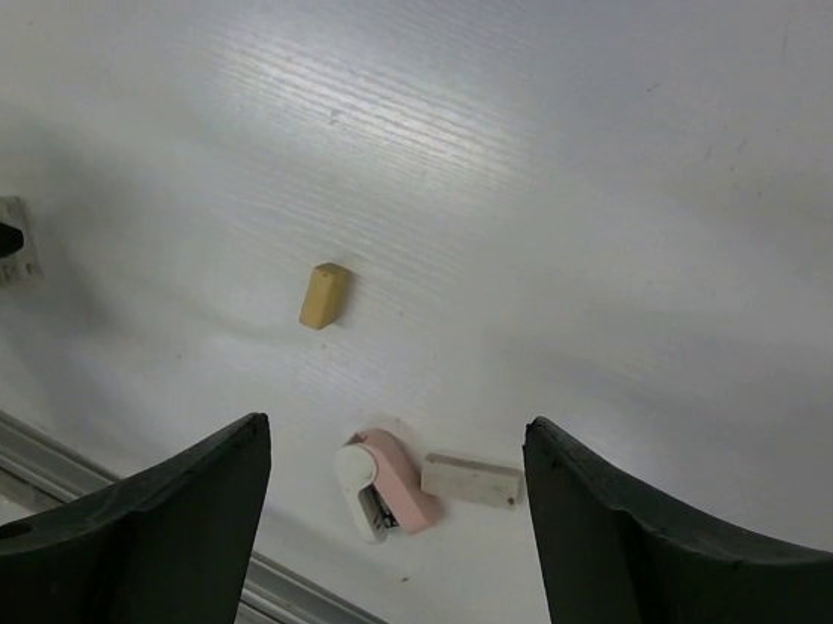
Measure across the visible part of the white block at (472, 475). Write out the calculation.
Real span ≈ 2.3 cm
Endpoints: (468, 501), (476, 460)
Span in the image = √((476 - 468)² + (501 - 460)²) = 42 px
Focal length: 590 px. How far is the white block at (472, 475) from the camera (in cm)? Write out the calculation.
Depth = focal length · real span / span in the image = 590 · 2.3 / 42 = 32.3 cm
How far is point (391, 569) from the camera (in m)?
0.368
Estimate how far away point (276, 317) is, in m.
0.343
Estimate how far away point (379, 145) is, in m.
0.300
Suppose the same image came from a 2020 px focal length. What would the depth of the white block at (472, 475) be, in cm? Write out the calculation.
Depth = focal length · real span / span in the image = 2020 · 2.3 / 42 = 110.6 cm
